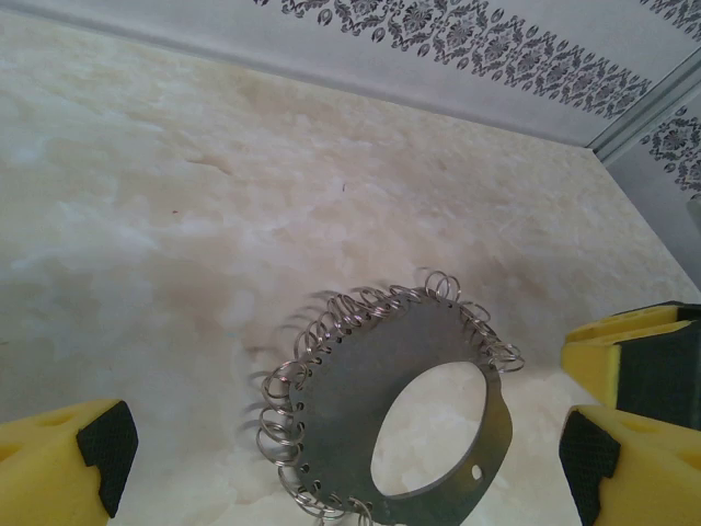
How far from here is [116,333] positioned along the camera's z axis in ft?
0.641

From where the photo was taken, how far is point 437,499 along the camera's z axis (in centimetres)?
22.2

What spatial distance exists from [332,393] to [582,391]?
212mm

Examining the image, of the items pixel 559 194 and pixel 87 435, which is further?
pixel 559 194

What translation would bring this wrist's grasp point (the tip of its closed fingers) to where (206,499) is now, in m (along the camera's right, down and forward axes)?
(-0.057, 0.062, 0.082)

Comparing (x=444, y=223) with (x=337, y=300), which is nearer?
(x=337, y=300)

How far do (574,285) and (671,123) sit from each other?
1.399 ft

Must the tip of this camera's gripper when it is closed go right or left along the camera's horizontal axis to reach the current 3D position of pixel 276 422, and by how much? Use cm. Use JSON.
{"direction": "left", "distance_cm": 3.3}

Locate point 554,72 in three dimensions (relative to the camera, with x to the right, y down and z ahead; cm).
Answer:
(26.7, -24.4, 53.7)

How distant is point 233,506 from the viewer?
0.179 meters

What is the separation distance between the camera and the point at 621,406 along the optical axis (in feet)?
0.698

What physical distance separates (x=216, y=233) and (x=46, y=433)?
18.4cm

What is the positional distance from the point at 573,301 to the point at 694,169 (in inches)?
16.27

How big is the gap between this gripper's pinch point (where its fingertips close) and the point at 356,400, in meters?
0.144

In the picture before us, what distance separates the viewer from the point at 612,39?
0.521m

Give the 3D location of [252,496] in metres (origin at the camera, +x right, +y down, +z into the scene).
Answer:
(-0.039, 0.099, 0.184)

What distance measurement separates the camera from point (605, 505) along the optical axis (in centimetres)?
8.0

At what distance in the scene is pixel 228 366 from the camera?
211mm

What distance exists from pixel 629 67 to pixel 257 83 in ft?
1.704

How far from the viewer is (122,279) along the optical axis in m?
0.210

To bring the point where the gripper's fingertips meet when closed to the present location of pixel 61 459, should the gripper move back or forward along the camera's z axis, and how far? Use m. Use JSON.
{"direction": "back", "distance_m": 0.021}

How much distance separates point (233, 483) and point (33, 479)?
0.132 metres

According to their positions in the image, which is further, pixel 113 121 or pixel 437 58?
pixel 437 58

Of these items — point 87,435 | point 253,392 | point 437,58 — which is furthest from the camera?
point 437,58

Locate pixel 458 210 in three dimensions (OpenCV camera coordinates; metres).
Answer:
(0.103, -0.050, 0.384)

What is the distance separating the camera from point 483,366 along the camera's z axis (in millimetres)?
291

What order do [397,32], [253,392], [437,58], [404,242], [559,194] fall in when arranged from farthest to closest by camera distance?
[559,194]
[437,58]
[397,32]
[404,242]
[253,392]
